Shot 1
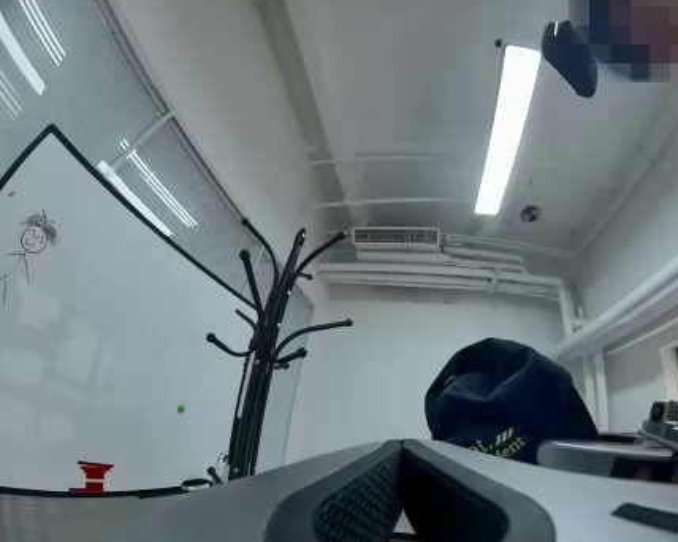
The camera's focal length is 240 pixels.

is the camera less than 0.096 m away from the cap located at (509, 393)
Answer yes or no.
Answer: No
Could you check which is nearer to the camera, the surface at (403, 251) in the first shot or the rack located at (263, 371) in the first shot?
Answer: rack located at (263, 371) in the first shot
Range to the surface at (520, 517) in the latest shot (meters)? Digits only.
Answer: 0.025
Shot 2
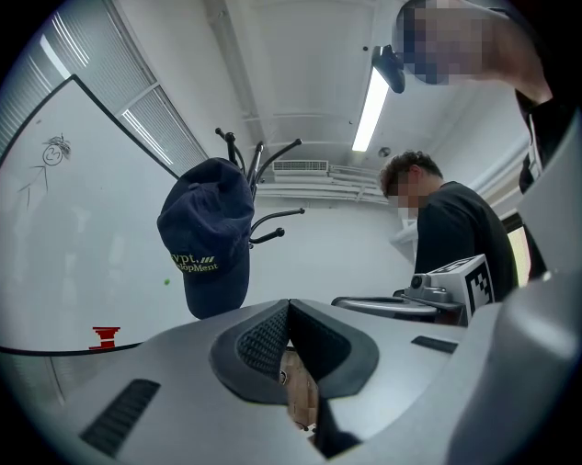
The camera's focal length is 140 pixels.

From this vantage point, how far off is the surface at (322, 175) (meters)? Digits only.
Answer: 2.287
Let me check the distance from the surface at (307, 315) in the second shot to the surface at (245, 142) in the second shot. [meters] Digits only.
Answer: 2.704
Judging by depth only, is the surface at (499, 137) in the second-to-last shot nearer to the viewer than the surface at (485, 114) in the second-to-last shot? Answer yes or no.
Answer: Yes
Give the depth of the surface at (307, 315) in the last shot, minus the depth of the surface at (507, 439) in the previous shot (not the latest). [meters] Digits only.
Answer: -0.032
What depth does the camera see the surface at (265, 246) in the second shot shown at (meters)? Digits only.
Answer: 2.569
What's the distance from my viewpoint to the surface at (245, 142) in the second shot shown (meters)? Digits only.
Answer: 2.101
